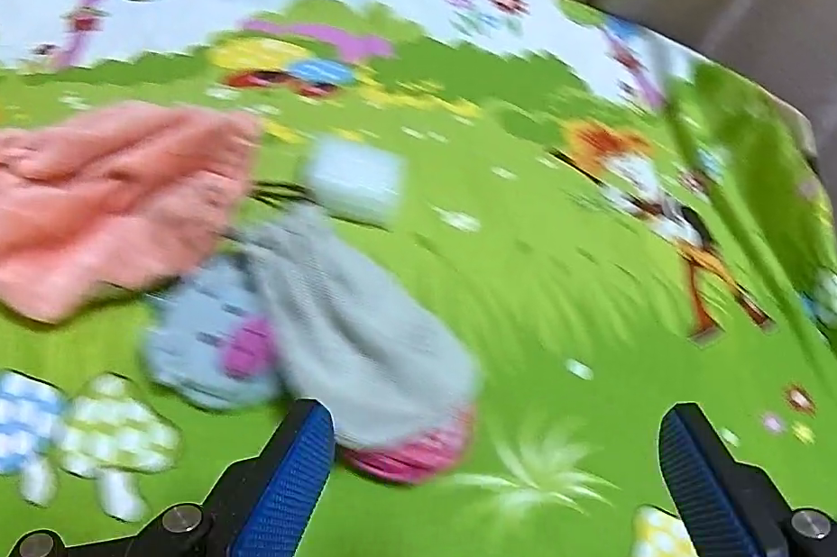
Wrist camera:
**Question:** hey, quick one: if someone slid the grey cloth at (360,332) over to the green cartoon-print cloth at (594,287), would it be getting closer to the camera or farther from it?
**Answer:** farther

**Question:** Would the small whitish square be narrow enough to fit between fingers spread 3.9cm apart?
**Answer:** no

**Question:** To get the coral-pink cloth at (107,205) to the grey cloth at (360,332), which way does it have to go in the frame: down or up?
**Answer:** down

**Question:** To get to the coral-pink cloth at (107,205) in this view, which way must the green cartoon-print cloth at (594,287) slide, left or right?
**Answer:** left

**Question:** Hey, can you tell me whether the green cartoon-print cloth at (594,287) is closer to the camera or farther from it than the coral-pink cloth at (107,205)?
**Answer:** farther

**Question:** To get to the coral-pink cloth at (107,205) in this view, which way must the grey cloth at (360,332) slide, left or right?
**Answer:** left

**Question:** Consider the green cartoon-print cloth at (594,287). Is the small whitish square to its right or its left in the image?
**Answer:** left

